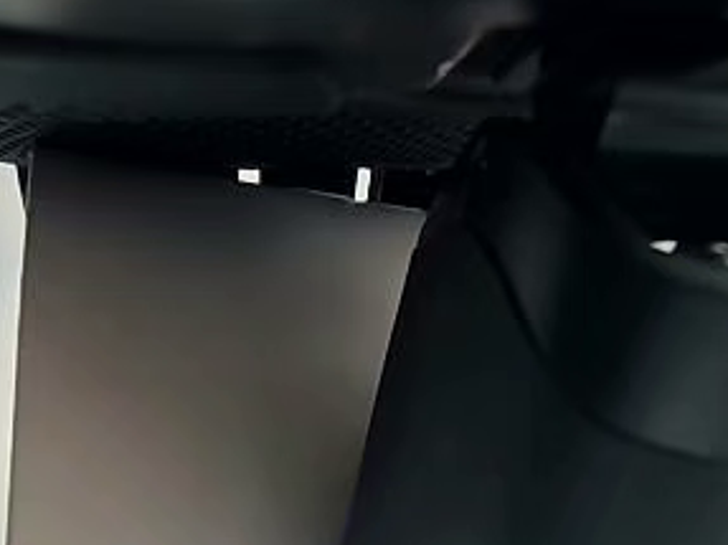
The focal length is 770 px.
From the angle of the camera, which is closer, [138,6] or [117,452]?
[138,6]

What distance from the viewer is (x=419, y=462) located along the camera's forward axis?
7.2cm

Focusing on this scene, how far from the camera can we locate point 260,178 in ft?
0.314

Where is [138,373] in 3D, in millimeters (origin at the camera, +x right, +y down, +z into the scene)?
(-26, 12, 87)

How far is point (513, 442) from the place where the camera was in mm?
63

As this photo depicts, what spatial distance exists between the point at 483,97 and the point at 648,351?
2.8 cm

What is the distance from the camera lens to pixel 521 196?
0.062 metres

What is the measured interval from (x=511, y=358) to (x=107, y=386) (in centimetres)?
4.8

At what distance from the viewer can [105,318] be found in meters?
0.086

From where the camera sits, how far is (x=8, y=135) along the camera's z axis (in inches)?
3.23

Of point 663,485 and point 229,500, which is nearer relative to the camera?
point 663,485

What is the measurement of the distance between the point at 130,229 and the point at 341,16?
45 millimetres

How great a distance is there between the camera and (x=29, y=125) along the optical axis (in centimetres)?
7.8

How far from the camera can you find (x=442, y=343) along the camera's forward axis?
6.9cm

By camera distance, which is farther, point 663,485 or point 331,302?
point 331,302

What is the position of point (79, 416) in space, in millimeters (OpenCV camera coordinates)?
(-33, 17, 85)

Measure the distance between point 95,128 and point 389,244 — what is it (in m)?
0.039

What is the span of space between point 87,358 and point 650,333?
0.060 metres

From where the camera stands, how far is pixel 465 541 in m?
0.068

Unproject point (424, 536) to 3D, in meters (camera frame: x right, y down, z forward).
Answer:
(0.005, 0.024, 0.071)

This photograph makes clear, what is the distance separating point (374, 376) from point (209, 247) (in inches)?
1.01
